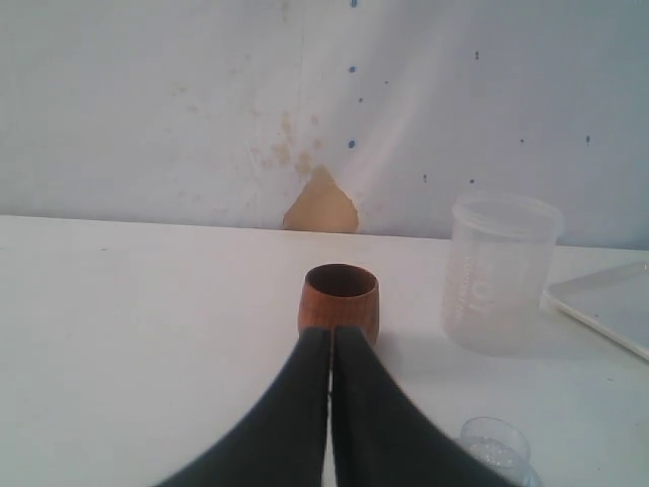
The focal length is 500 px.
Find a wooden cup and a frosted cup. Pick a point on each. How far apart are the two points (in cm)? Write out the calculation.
Wooden cup: pixel (330, 303), depth: about 42.0 cm
Frosted cup: pixel (505, 233), depth: about 44.0 cm
Difference across the image: about 16.5 cm
Depth difference = 44.0 - 42.0 = 2.0 cm
Distance = sqrt(difference across the image^2 + depth difference^2) = sqrt(16.5^2 + 2.0^2) = 16.6 cm
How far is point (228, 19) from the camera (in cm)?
65.0
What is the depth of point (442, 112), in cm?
69.8
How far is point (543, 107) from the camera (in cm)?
69.6
